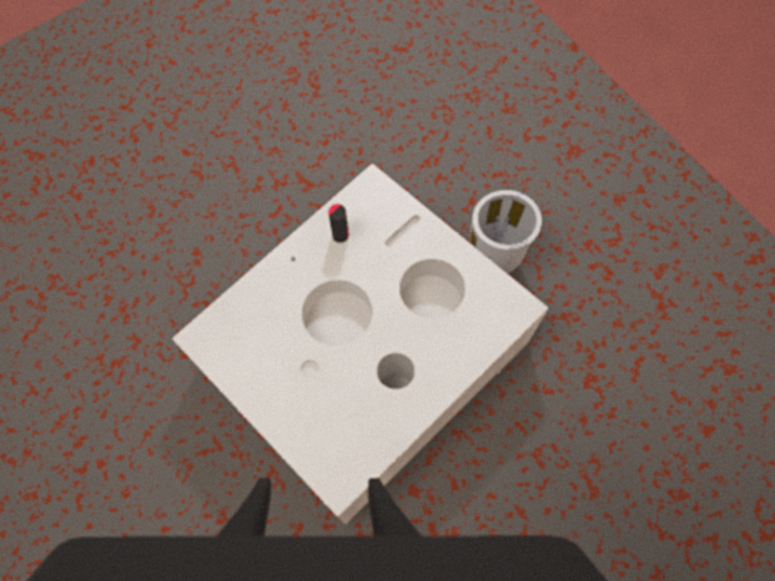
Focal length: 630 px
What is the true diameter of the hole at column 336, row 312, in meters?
0.05 m
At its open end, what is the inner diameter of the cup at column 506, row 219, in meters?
0.04 m
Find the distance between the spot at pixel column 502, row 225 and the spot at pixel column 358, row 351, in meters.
0.16 m
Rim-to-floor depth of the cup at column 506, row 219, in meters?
0.06 m
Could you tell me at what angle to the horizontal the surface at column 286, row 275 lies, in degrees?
0 deg
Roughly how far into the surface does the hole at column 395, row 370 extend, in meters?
0.05 m
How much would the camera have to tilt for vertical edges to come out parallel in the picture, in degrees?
65 deg
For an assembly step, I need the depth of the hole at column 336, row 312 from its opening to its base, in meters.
0.02 m
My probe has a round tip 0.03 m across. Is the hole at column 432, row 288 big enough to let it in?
yes
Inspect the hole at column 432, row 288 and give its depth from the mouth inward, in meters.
0.03 m
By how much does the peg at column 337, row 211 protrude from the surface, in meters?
0.03 m
